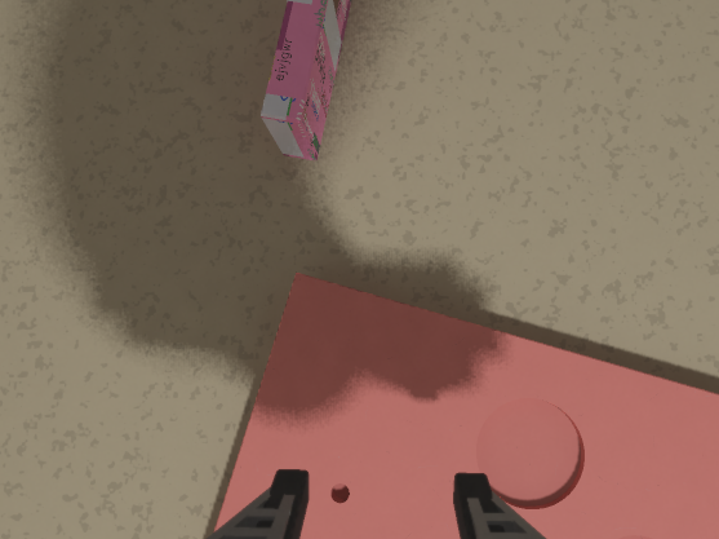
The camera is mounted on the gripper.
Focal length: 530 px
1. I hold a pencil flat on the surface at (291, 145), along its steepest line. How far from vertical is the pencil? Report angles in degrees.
0°
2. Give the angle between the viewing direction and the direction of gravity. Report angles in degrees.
11°
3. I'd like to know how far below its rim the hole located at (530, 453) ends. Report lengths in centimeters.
0.4 cm
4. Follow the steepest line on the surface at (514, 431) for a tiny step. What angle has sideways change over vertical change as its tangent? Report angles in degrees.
90°
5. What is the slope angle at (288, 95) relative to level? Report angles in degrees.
0°
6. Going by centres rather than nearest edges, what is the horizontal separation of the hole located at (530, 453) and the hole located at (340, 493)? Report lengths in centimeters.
6.8 cm
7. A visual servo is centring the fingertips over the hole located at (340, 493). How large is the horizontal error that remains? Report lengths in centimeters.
2.1 cm
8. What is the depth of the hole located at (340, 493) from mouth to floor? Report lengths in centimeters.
0.6 cm
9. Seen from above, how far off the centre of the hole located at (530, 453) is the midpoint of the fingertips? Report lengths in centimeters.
5.0 cm
